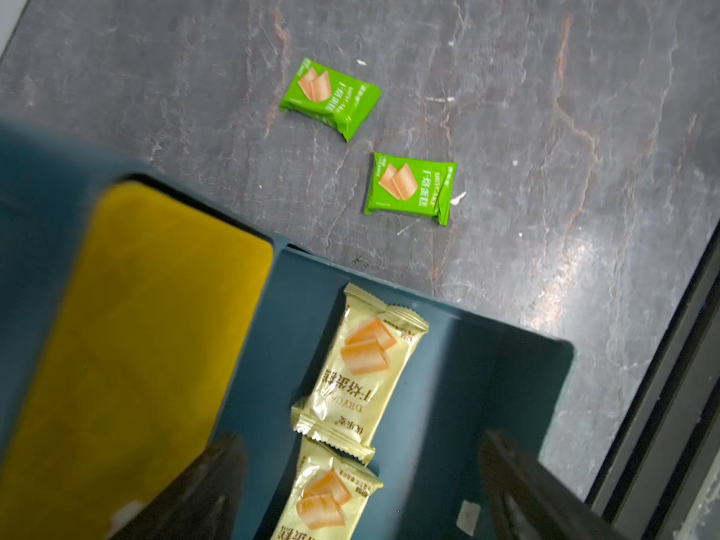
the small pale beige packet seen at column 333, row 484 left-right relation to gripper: Left
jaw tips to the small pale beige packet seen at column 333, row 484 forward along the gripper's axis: 0.04 meters
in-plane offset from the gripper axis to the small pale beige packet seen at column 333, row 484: 0.02 meters to the left, then 0.09 meters down
